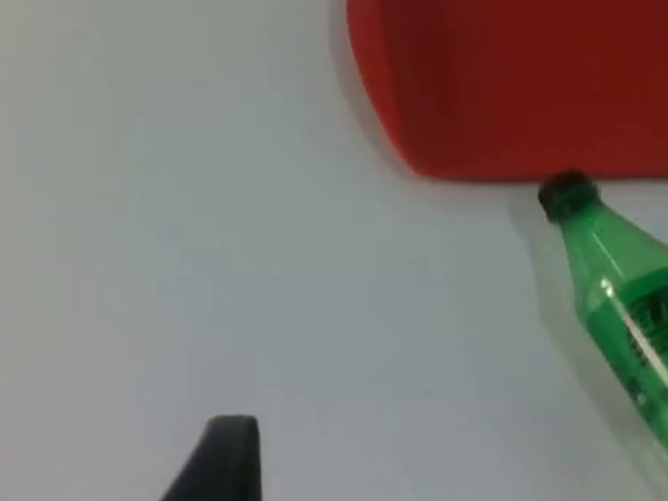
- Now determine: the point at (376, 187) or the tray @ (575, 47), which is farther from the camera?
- The tray @ (575, 47), it's more distant.
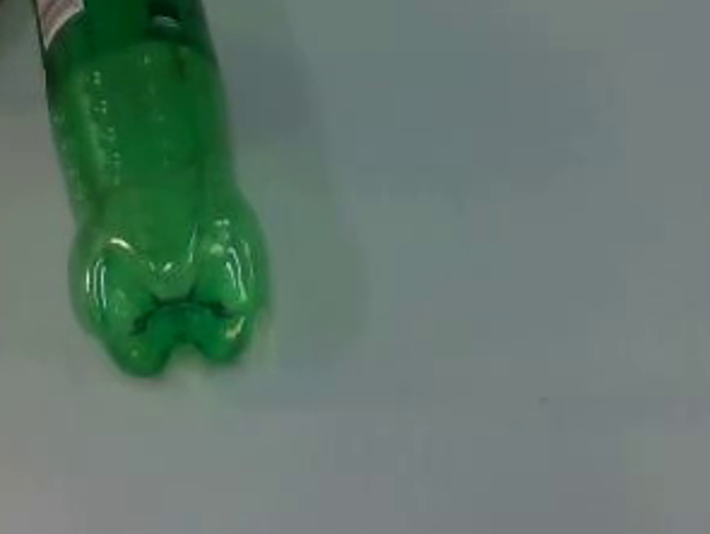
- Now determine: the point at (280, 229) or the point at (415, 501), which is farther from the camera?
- The point at (280, 229), it's more distant.
